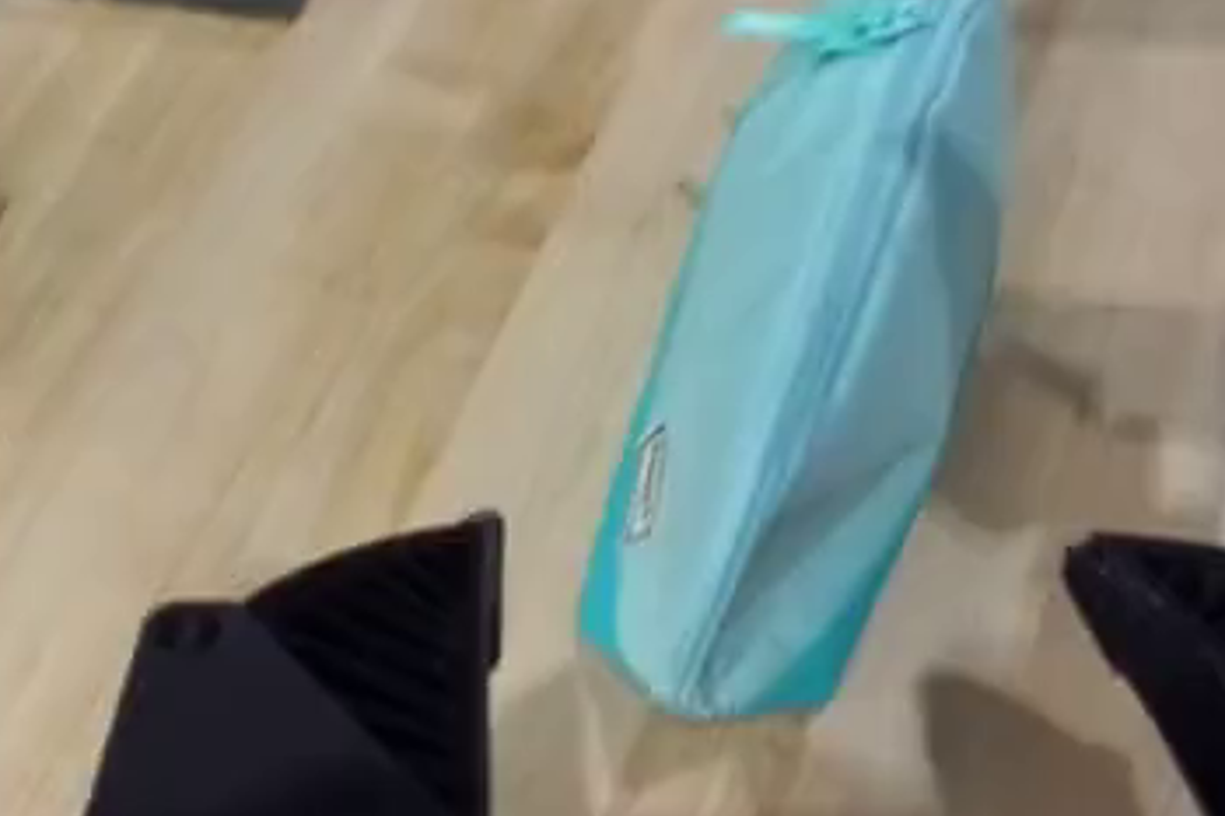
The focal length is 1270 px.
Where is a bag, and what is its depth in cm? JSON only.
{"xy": [834, 288], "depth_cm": 32.0}
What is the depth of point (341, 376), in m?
0.432
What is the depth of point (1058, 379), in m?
0.397
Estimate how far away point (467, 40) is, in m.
0.487
